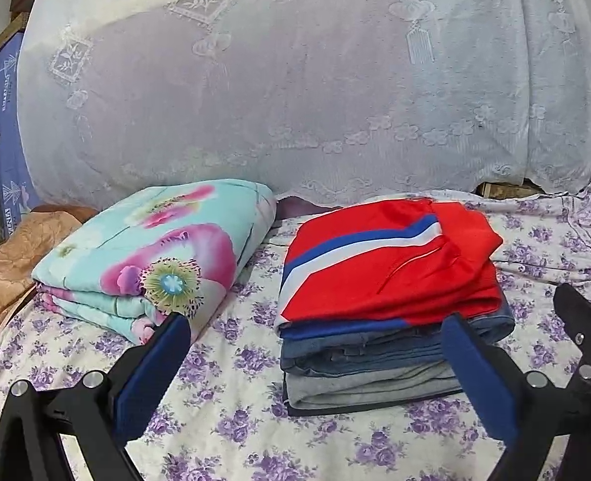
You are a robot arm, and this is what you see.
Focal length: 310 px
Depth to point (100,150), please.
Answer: 72.9 cm
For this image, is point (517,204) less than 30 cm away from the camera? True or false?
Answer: false
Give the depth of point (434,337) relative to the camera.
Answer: 28.1 cm
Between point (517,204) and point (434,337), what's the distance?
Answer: 44.4 cm
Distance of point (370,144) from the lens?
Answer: 62.0 cm
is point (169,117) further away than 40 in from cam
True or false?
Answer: false
